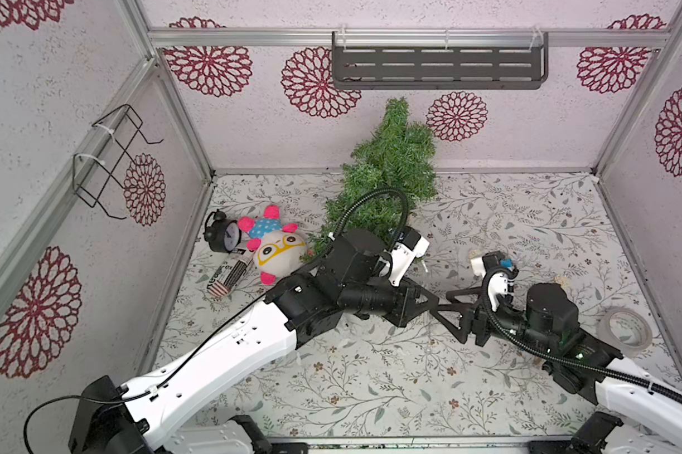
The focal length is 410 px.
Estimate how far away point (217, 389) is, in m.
0.465
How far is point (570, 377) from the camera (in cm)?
59.6
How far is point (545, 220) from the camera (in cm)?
112.6
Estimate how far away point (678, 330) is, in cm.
97.1
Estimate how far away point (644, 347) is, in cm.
86.8
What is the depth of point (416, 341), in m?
0.912
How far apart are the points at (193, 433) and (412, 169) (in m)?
0.603
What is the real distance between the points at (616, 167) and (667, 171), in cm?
23.1
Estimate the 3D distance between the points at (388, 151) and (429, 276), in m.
0.327
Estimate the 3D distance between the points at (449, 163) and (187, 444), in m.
0.976
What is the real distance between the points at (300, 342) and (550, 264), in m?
0.729
